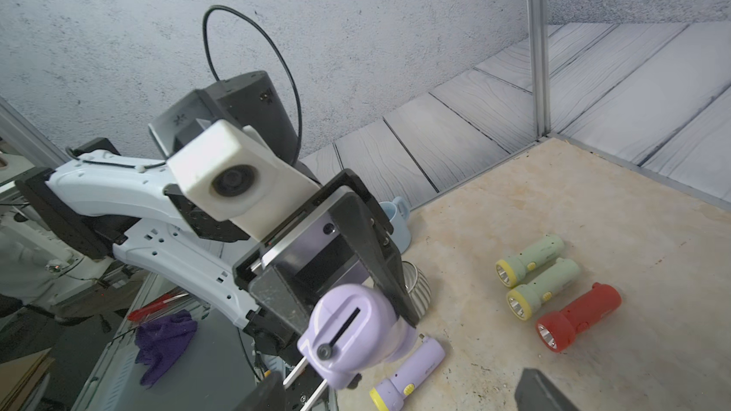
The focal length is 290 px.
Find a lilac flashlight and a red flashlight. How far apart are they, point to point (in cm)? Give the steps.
Lilac flashlight: pixel (397, 387), depth ≈ 40.8 cm
Red flashlight: pixel (559, 326), depth ≈ 38.8 cm
Difference across the image ≈ 23.3 cm
Depth difference = 40.8 − 38.8 = 2.0 cm
Total distance = √(difference across the image² + depth difference²) = √(23.3² + 2.0²) = 23.4 cm
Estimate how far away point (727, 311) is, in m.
0.371
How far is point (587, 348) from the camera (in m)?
0.395
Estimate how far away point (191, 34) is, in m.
0.515
